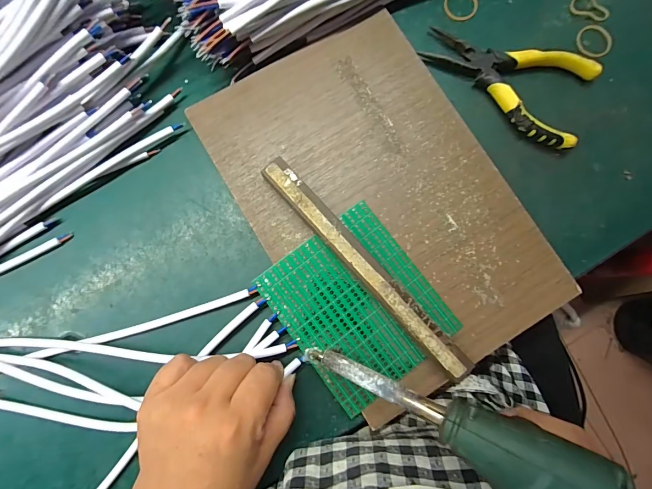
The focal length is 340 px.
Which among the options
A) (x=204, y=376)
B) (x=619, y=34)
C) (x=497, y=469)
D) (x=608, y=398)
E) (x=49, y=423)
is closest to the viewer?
(x=497, y=469)

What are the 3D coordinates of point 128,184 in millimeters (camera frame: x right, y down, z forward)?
(-166, -50, 288)

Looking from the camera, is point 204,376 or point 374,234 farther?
point 374,234

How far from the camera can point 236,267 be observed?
0.282 meters

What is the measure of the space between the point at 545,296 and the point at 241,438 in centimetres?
25.0

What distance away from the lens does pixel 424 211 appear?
28.3 centimetres

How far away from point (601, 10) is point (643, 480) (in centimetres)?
114.0

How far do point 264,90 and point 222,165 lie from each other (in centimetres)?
7.4

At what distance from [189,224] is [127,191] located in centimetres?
6.0

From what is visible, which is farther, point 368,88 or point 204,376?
point 368,88

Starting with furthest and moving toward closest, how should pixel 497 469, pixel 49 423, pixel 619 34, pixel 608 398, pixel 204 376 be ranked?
pixel 608 398 > pixel 619 34 > pixel 49 423 > pixel 204 376 > pixel 497 469

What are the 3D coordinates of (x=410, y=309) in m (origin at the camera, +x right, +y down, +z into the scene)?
(0.063, 0.049, 0.256)

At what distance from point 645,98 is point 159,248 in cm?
44.0

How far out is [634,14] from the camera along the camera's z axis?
313mm

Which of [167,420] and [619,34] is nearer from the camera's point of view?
[167,420]

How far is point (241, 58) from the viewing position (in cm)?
29.9

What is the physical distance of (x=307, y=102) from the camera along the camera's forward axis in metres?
0.290

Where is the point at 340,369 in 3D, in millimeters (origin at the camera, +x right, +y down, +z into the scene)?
(10, 84, 230)

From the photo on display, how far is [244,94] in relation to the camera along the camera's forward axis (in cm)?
29.2

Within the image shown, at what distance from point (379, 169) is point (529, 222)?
0.430 feet

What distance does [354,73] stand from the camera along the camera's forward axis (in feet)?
0.970

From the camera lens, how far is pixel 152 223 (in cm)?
28.5

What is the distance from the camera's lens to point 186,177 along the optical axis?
0.289m
